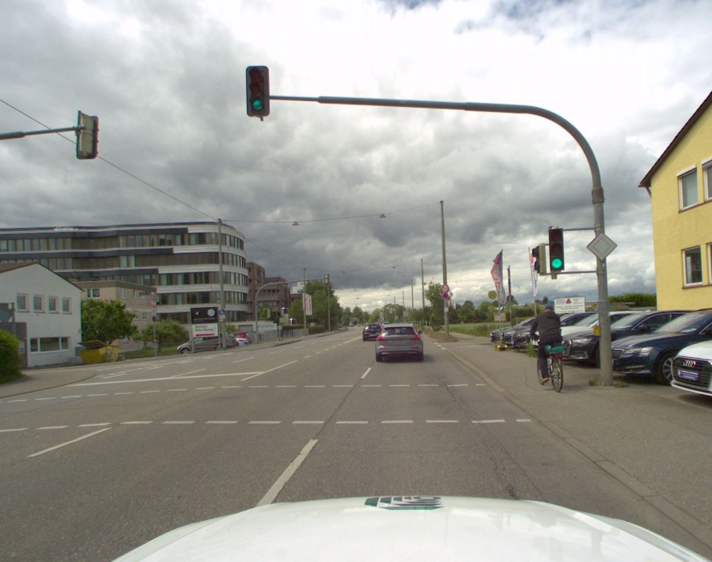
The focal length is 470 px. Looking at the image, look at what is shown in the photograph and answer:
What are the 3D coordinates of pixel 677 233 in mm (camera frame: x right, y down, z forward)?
(14530, -2155, 19979)

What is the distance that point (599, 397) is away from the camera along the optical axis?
294 inches

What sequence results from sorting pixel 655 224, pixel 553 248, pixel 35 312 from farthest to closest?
pixel 35 312 > pixel 655 224 > pixel 553 248

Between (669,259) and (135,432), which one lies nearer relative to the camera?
(135,432)

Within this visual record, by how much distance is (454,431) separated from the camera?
20.5ft

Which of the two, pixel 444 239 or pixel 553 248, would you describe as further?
pixel 444 239

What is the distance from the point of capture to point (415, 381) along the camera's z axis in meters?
11.9

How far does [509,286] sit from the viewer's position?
2493cm

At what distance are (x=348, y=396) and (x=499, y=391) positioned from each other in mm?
3236

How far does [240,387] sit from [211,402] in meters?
2.07

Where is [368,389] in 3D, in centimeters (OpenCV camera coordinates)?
(32, 250, 1068)

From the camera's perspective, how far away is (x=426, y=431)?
6231mm

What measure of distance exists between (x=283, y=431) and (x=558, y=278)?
586 cm

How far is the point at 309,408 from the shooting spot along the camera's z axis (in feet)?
27.9

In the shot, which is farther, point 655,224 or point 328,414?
point 655,224

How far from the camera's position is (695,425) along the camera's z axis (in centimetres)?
527

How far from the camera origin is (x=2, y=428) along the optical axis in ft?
27.2

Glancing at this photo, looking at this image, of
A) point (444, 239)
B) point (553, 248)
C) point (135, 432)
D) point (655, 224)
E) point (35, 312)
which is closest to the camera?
point (135, 432)

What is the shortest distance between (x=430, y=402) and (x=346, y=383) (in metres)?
3.61

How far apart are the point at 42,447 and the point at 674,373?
923 cm

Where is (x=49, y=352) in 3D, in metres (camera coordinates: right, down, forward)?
(-25.67, 6.16, 41.62)

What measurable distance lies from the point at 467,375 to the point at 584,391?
15.3 feet

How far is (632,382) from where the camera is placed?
9.02m
